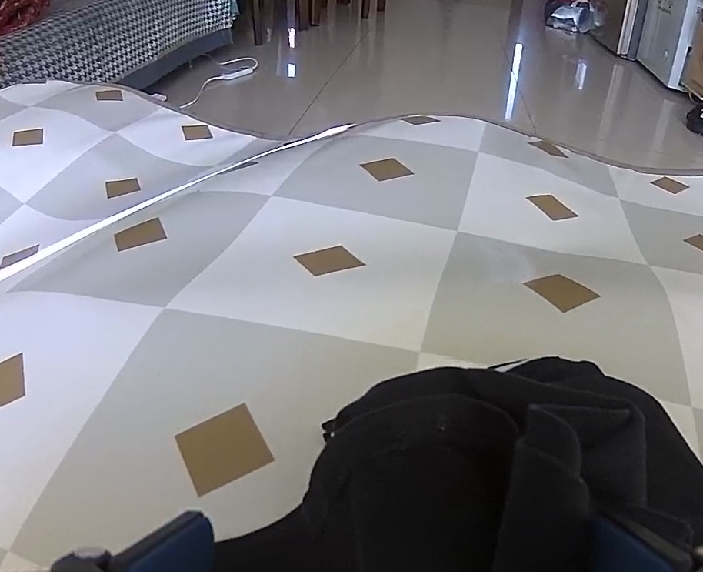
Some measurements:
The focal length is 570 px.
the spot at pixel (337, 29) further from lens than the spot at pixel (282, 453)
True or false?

true

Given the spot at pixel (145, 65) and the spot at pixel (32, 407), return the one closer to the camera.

the spot at pixel (32, 407)

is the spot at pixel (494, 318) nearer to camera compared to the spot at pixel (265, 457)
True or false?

false

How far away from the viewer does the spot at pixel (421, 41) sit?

2459 millimeters

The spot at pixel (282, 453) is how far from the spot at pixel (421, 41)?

2514 millimeters

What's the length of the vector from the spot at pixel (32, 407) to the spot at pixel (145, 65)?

1491 millimeters

